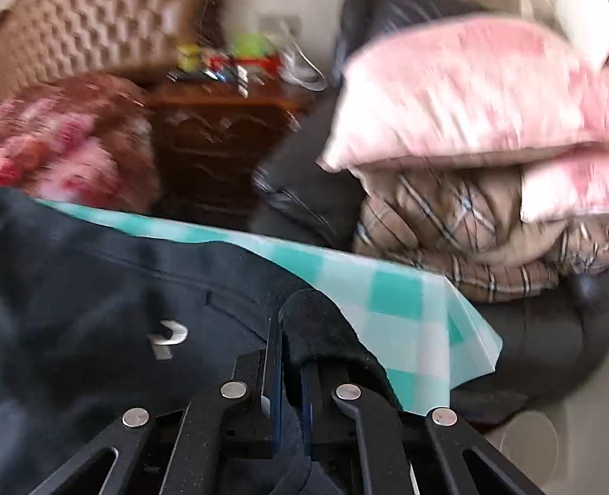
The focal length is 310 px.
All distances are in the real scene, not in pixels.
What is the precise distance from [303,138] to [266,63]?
52.0cm

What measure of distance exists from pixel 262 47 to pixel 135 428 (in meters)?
1.214

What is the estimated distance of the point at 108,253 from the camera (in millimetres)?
302

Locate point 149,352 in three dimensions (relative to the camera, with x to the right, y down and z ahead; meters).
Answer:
(-0.129, 0.089, 0.227)

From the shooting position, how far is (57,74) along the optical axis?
111.5 cm

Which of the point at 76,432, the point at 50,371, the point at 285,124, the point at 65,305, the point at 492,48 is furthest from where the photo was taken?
the point at 285,124

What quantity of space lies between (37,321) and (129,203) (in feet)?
2.464

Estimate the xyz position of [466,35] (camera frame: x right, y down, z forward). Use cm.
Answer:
(28.5, -36.3, 38.7)

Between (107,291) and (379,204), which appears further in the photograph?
(379,204)

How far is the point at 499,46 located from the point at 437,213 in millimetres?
304

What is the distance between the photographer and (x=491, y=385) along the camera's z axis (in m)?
0.524

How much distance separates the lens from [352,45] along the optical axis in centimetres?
78.9

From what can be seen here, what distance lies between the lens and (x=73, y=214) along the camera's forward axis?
1.243ft

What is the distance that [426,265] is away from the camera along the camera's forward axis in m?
0.464

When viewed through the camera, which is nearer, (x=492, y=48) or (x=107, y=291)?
(x=107, y=291)

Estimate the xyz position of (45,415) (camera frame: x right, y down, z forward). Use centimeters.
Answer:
(-20.3, 13.3, 15.3)

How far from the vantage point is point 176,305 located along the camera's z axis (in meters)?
0.260

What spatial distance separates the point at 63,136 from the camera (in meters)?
0.750

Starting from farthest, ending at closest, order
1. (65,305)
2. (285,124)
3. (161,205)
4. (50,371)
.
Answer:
(161,205), (285,124), (65,305), (50,371)

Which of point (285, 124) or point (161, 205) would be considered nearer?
point (285, 124)

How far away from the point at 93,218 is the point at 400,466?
1.531ft

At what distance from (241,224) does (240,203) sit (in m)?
0.073

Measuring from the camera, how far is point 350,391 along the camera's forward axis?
8.1 cm
